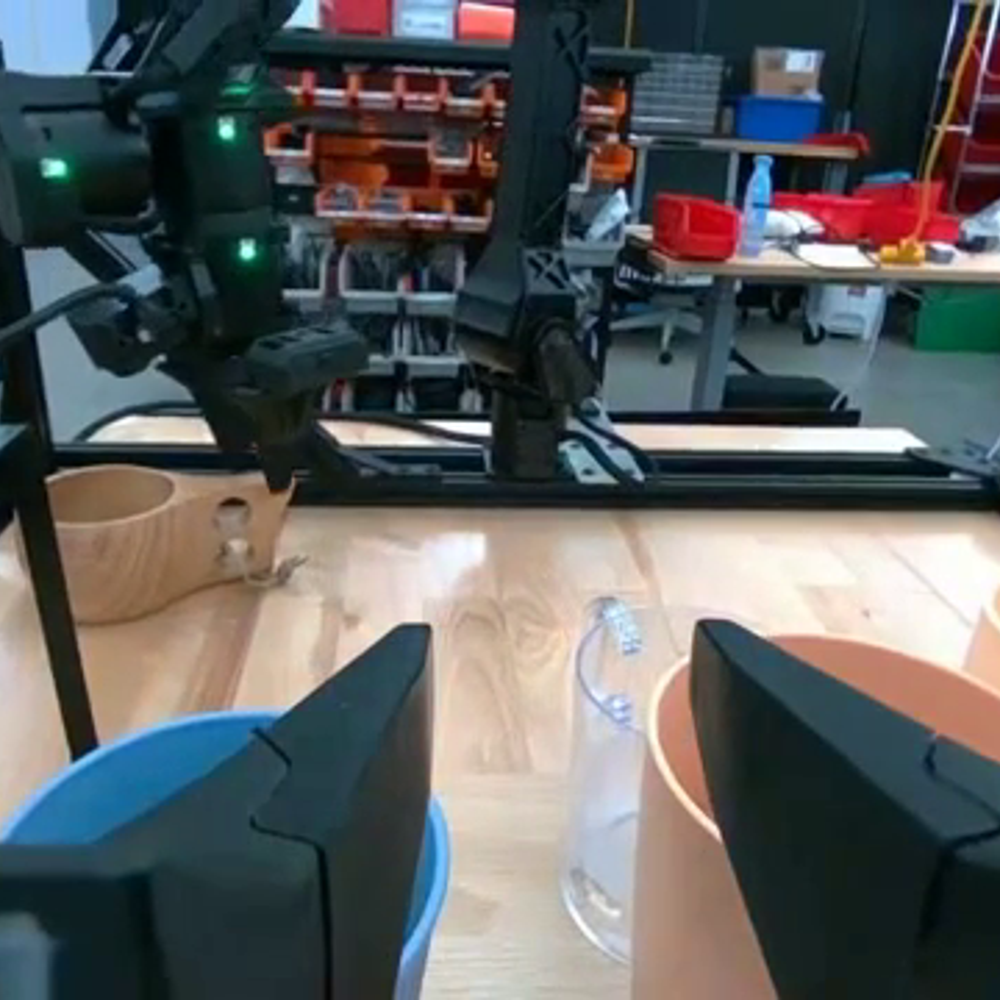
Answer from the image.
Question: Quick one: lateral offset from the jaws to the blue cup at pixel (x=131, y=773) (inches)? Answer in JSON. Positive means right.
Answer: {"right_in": -3.2}

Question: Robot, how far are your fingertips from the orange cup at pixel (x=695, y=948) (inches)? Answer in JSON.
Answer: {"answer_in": 2.8}

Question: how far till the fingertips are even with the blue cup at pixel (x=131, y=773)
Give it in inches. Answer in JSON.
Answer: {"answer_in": 2.2}

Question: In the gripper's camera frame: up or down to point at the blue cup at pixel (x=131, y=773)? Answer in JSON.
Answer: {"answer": "down"}

